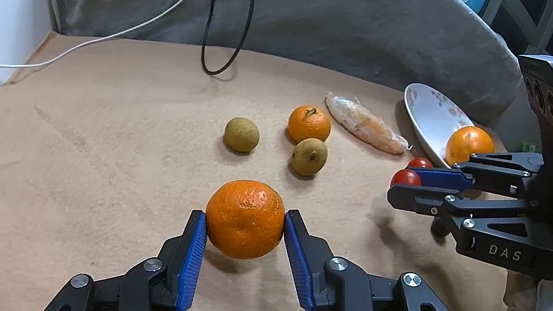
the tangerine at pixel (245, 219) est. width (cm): 3.6
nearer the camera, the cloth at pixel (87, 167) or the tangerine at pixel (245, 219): tangerine
